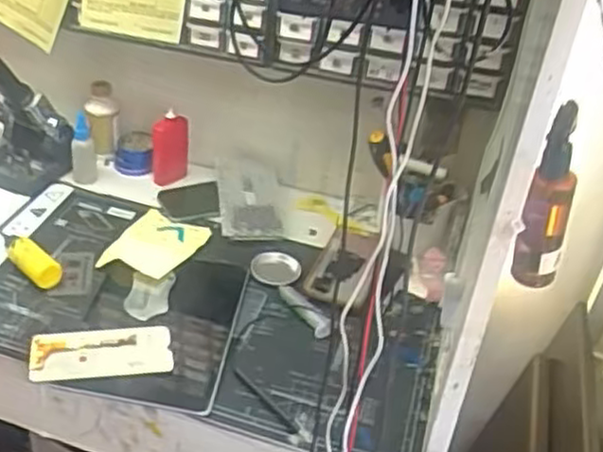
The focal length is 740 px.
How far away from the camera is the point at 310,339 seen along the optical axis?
85.5 cm

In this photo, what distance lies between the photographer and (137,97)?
1187 millimetres

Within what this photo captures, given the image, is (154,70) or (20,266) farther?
(154,70)

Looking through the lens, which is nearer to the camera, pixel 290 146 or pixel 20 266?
pixel 20 266

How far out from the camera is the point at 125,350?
2.592 ft

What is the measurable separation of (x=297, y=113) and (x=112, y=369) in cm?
46.4

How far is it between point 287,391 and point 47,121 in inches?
21.56

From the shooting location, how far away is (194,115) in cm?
114.9

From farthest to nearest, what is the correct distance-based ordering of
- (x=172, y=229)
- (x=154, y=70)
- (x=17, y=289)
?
(x=154, y=70) > (x=172, y=229) > (x=17, y=289)

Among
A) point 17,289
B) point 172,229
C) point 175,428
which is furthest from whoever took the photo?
point 172,229

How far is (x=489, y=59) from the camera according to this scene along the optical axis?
840mm

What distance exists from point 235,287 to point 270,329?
0.08m

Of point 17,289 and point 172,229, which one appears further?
point 172,229

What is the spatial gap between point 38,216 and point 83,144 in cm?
12.5

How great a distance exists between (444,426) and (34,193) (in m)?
0.66

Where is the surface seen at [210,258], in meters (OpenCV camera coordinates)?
(-0.120, 0.043, 0.960)

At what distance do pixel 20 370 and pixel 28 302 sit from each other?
0.10 metres

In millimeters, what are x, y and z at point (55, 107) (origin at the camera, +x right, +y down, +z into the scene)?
(-363, -176, 1058)

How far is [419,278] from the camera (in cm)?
95.8

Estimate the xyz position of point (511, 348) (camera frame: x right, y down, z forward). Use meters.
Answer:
(0.325, 0.191, 1.189)

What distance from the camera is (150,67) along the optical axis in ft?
3.62

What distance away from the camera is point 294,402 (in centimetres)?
77.7

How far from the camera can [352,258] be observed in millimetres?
969
